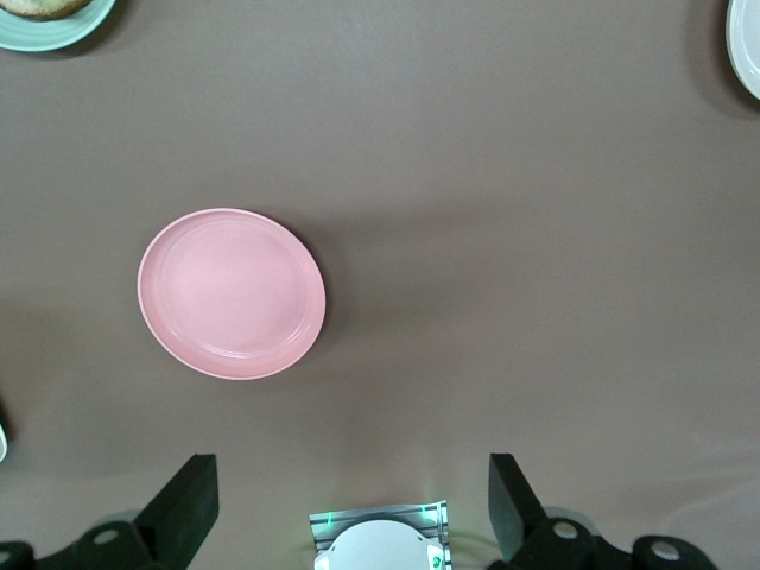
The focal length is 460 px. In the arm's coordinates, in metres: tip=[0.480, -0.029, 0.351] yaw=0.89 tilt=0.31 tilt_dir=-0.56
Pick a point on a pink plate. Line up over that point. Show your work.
Pink plate: at (230, 287)
Going straight down, the gripper lands at: (359, 220)
Gap right in the picture ≈ -0.146 m
Gap up in the picture ≈ -0.071 m
Picture right, in the arm's axes = (cos(yaw), sin(yaw)) = (cos(0.89), sin(0.89)) = (0.629, 0.777)
Picture up, in the arm's axes = (-sin(yaw), cos(yaw)) = (-0.777, 0.629)
Move = gap right × picture right + gap up × picture up = -0.146 × (0.629, 0.777) + (-0.071) × (-0.777, 0.629) = (-0.037, -0.158) m
New position = tip + move = (0.480, -0.029) + (-0.037, -0.158) = (0.443, -0.187) m
Length of the move = √((-0.037)² + (-0.158)²) = 0.162 m
Lined up to begin with (within 0.02 m)? 0.162 ≥ 0.02, so no
